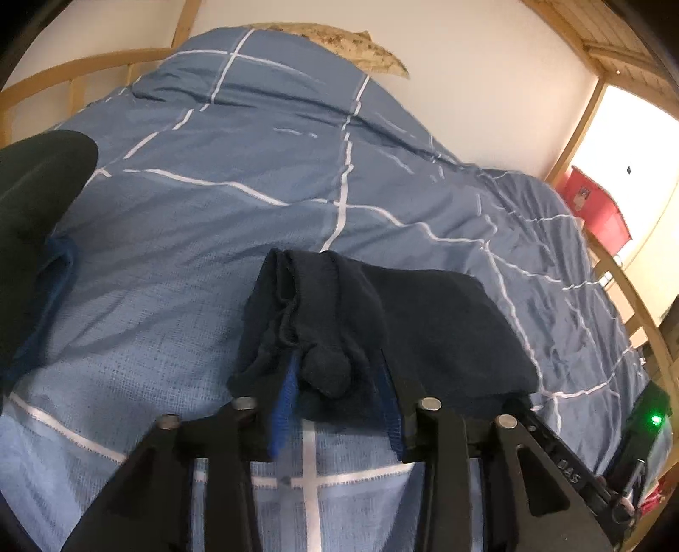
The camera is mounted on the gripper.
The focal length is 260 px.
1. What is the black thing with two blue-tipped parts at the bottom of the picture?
A gripper
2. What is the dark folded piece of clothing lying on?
A blue duvet with white lines
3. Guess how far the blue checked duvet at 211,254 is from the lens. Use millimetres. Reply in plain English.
Around 205 mm.
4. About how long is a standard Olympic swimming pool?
An Olympic swimming pool is 50 metres long.
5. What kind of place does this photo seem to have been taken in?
It looks like a bedroom, on a bed with a wooden frame.
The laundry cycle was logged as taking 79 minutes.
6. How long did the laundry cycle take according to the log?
The laundry cycle took 79 minutes.
